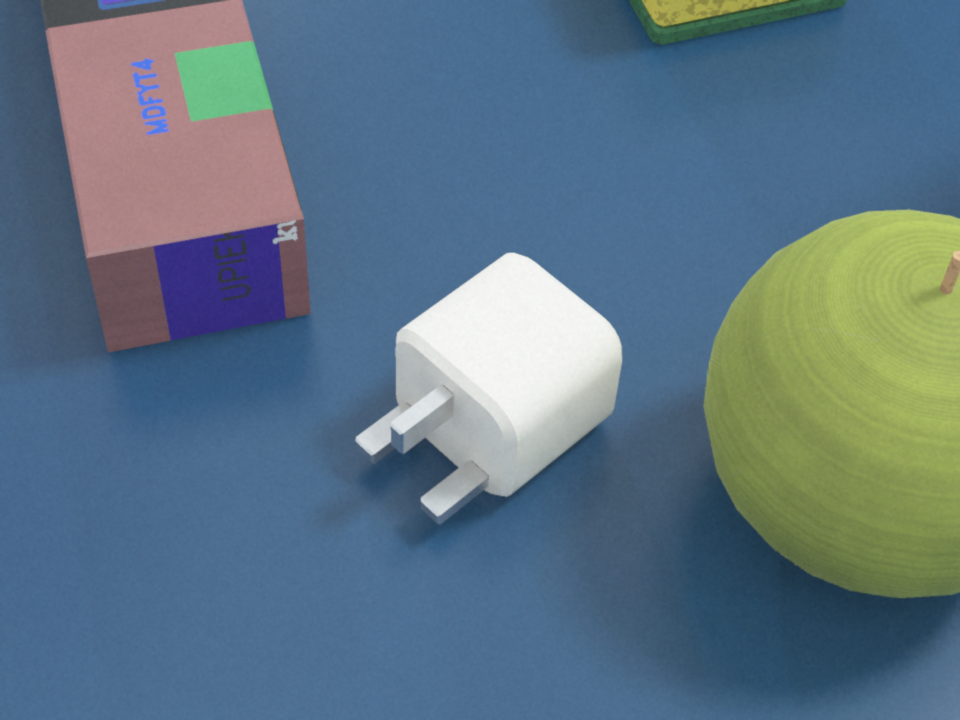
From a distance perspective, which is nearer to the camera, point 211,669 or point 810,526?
point 810,526

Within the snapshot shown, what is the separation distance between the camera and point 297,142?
45.6 cm

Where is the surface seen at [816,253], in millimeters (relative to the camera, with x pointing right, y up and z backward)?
(69, 22, -347)

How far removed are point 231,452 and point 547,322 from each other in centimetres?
8.1

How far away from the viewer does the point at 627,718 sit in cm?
35.9

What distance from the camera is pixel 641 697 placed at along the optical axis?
0.362m

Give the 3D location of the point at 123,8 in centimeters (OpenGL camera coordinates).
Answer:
(-9.1, 8.9, -43.2)

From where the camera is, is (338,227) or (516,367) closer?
(516,367)

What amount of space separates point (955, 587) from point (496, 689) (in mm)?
98

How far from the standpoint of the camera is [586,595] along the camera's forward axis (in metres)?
0.376

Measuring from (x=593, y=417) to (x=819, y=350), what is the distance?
0.073 meters

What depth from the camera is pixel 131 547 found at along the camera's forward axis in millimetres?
380

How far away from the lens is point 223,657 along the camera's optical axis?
36.4 centimetres

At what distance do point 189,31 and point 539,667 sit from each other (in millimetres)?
183

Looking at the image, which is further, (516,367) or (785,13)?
(785,13)

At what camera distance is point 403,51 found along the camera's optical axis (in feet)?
1.572

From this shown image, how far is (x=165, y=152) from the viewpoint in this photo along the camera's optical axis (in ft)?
1.319

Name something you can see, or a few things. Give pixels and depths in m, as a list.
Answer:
- plug [498, 381]: 0.367 m
